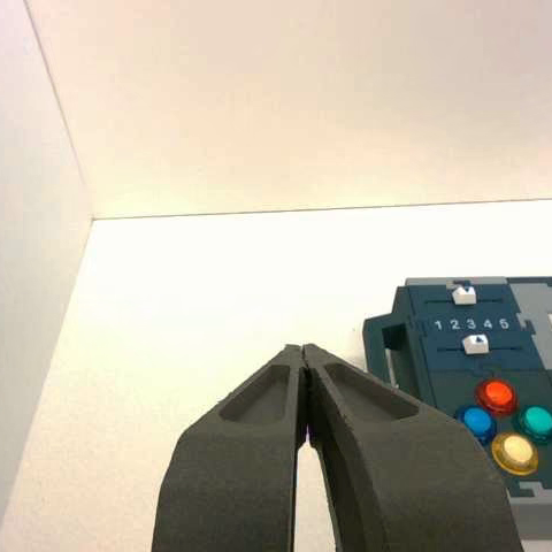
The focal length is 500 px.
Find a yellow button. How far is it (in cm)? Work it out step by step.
Position in the image: (513, 449)
Opposite edges: (514, 434), (514, 474)
Size in the image = 474 - 434 = 40 px
Actual size ≈ 2.9 cm
Depth = focal length × actual size / size in the image = 500 × 2.9 / 40 = 36.2 cm
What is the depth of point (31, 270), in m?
0.520
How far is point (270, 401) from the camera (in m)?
0.099
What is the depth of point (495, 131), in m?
0.634
